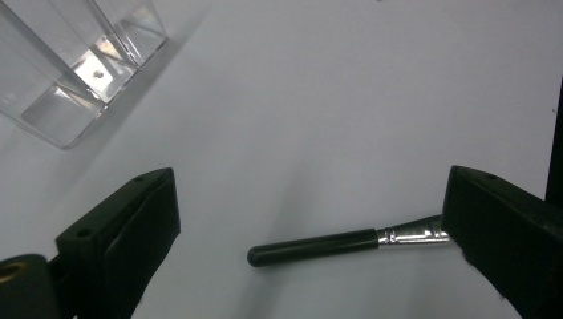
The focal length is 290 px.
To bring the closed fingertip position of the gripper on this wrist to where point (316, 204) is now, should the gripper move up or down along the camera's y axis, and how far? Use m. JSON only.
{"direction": "down", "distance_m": 0.022}

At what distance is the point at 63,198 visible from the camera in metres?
0.191

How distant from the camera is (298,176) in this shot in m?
0.192

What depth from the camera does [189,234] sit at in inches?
7.01

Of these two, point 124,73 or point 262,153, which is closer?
point 262,153

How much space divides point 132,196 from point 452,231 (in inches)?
3.68

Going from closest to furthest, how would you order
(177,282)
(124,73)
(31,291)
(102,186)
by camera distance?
(31,291)
(177,282)
(102,186)
(124,73)

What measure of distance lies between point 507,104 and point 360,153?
119 mm

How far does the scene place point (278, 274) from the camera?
166mm

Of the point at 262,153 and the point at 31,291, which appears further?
the point at 262,153

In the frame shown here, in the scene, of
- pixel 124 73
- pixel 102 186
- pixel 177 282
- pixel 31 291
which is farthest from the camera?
pixel 124 73

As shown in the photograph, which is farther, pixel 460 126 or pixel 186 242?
pixel 460 126

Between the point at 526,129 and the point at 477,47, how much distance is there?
3.18 inches

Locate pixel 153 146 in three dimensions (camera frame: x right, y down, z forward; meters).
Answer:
(-0.092, -0.009, 0.206)

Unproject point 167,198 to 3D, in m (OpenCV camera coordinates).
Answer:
(-0.033, 0.012, 0.083)

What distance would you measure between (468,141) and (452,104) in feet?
0.104

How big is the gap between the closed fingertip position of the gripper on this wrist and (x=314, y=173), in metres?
0.081

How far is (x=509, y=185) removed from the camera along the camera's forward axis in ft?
0.255

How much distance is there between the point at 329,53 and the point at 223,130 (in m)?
0.110

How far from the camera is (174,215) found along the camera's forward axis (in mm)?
87

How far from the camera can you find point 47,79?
0.172m

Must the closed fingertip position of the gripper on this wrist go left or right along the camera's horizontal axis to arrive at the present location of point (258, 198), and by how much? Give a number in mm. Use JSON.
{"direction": "left", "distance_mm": 25}

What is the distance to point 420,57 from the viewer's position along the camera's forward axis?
23.3 cm

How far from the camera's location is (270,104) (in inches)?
8.60

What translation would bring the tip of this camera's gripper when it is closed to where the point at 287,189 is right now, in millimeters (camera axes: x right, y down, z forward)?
(-6, 13, 76)

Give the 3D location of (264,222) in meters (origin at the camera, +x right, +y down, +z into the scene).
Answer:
(-0.010, 0.040, 0.180)

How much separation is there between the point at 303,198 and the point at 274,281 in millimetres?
52
